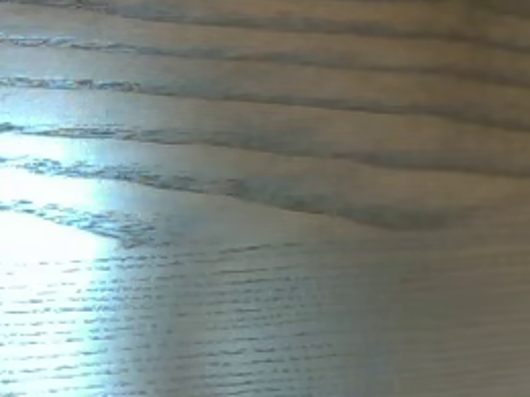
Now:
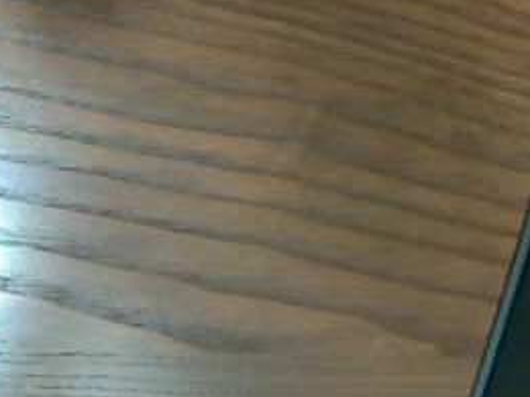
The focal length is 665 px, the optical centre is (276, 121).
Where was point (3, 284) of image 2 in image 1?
[185, 184]
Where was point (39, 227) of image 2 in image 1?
[212, 122]
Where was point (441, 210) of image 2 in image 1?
out of view
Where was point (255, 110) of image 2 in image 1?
out of view
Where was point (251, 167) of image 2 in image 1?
[415, 33]
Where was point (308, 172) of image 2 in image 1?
[474, 29]
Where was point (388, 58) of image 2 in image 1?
out of view
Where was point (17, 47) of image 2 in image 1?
out of view
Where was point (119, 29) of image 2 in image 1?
out of view
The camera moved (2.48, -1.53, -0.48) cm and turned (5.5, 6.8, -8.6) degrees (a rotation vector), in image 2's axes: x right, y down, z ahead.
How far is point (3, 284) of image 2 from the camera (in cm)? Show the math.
Same point in image 1: (185, 184)
Lens distortion: small
Corrected for the turn = (185, 184) rotated by (-5.5, -6.8, 8.6) degrees = (88, 230)
Shift in x = 88 - 3 = 85 px
Pixels from centre = 88 - 276 = -188 px
Depth = (focal length * move right - pixels from centre * move ahead) / shift = (665 * 2.48 - (-188) * (-0.48)) / 85 = (1649.2 - 90.24) / 85 = 1558.96 / 85 = 18.3 cm
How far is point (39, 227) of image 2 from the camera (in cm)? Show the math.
Same point in image 1: (212, 122)
Lens distortion: small
Corrected for the turn = (212, 122) rotated by (-5.5, -6.8, 8.6) degrees = (127, 171)
Shift in x = 127 - 39 = 88 px
Pixels from centre = 127 - 276 = -149 px
Depth = (focal length * move right - pixels from centre * move ahead) / shift = (665 * 2.48 - (-149) * (-0.48)) / 88 = (1649.2 - 71.52) / 88 = 1577.68 / 88 = 17.9 cm
